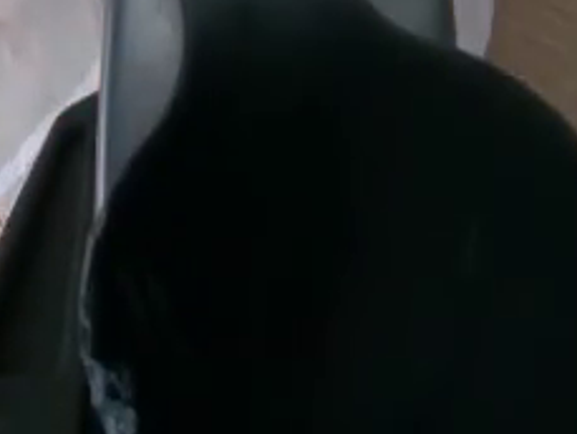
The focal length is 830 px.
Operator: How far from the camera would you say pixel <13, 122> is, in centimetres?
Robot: 29.4 cm
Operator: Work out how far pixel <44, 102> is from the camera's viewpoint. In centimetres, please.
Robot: 29.3 cm
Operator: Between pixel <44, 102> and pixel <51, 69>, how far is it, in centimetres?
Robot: 1.3 cm
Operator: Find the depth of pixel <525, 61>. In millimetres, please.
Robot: 264 mm
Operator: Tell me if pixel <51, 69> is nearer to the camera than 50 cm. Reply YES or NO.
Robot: YES
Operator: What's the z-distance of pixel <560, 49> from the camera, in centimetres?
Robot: 26.2 cm
